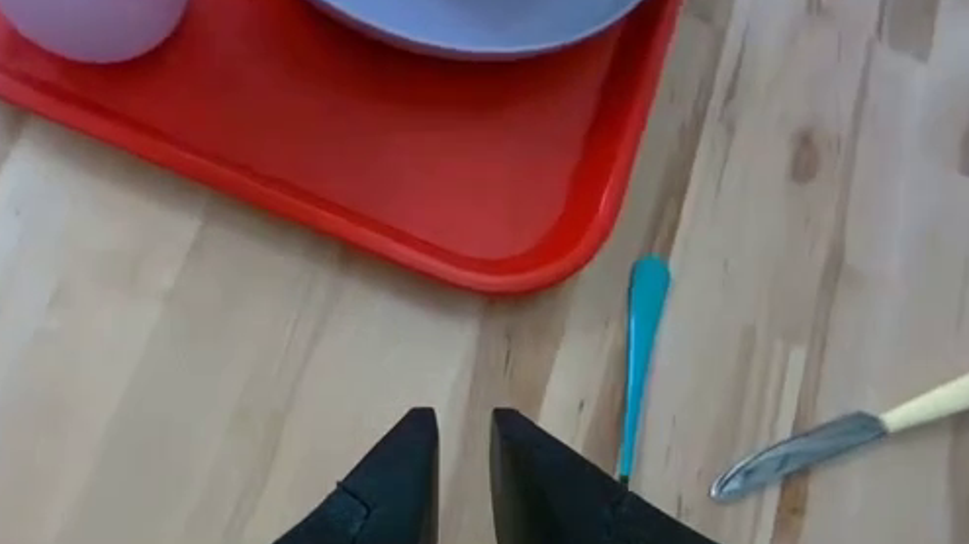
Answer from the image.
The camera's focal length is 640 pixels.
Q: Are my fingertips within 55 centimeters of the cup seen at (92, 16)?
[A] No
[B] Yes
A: [B] Yes
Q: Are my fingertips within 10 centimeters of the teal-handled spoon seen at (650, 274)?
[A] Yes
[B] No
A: [B] No
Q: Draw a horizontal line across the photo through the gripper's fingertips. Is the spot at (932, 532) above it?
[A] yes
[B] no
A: [B] no
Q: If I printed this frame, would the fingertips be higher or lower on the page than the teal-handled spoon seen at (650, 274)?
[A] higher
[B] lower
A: [B] lower
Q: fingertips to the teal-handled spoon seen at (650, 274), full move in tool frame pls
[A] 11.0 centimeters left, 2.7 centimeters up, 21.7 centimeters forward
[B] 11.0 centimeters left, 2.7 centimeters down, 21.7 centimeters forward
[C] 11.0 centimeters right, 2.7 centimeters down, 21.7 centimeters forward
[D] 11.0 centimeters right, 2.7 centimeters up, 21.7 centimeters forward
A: [C] 11.0 centimeters right, 2.7 centimeters down, 21.7 centimeters forward
